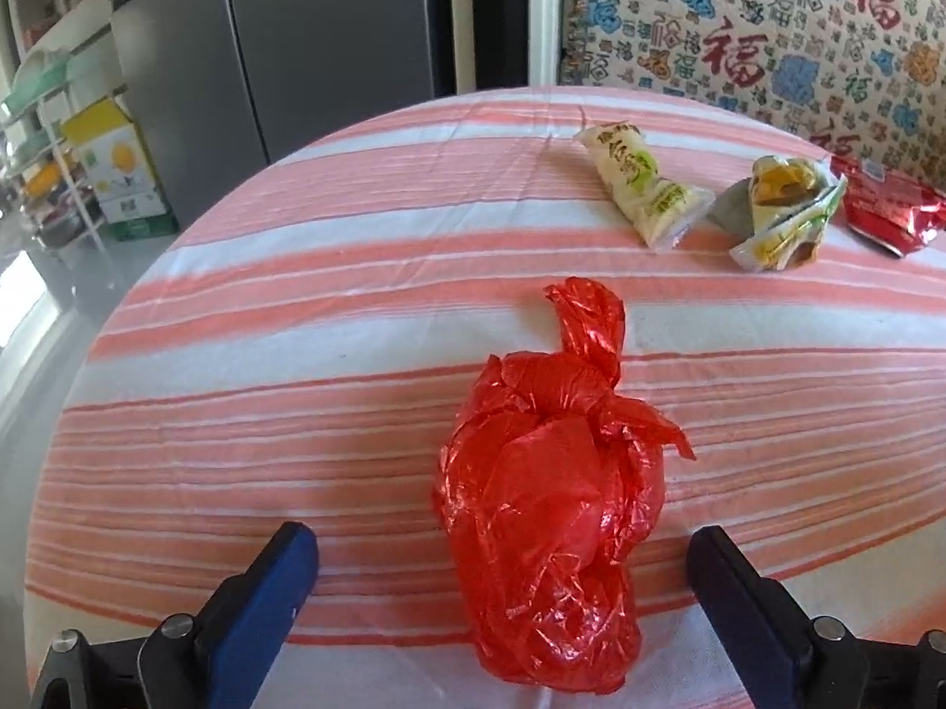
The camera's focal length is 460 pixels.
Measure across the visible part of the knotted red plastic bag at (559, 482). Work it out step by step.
Actual size ≈ 4.9 cm
Endpoints: (442, 449), (661, 512)
Apparent size = sqrt((661 - 442)^2 + (512 - 449)^2) = 228 px
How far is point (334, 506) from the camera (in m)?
0.119
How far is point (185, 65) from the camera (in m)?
0.615
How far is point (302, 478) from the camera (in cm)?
12.4
